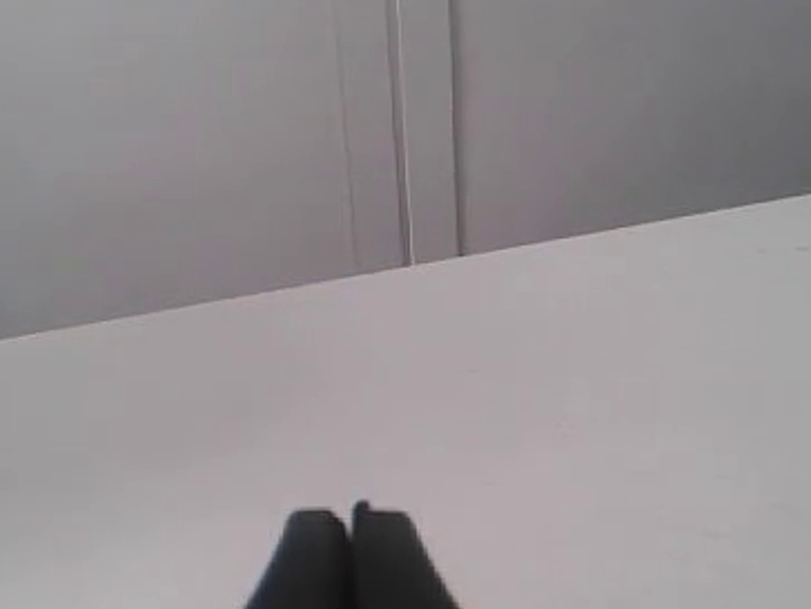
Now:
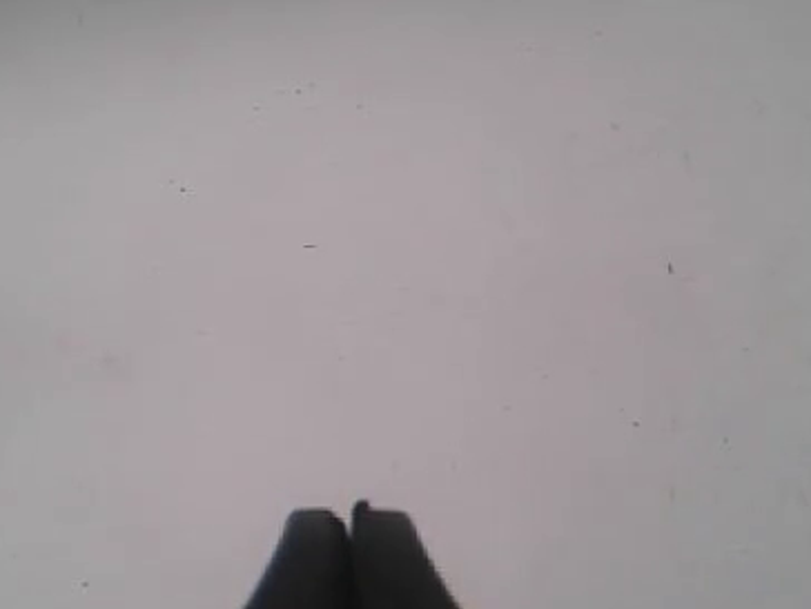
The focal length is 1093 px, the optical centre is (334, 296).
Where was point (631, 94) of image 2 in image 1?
[483, 603]
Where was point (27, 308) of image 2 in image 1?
out of view
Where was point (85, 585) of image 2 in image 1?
out of view
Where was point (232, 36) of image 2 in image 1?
[133, 573]
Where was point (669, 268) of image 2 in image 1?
out of view
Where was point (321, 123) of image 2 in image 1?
out of view
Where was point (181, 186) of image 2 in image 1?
out of view
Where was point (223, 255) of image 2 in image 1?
out of view
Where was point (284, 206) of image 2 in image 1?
out of view
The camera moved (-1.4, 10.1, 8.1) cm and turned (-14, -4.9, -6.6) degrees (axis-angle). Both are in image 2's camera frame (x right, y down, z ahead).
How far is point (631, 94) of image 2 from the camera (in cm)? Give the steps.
Match in image 1: (483, 603)
Lens distortion: small
Without the rotation = (483, 603) rotated by (14, 4.9, 6.6) degrees = (552, 351)
Shift in y = 351 - 94 = 257 px
Pixels from centre = 351 - 296 = 55 px
Depth = (focal length * move down - pixels from centre * move ahead) / shift = (1093 * 10.1 - 55 * 8.1) / 257 = (11039.3 - 445.5) / 257 = 10593.8 / 257 = 41.2 cm
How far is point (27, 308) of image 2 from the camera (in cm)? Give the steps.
Match in image 1: out of view, so can't triangulate
Estimated depth ≈ 33.9 cm
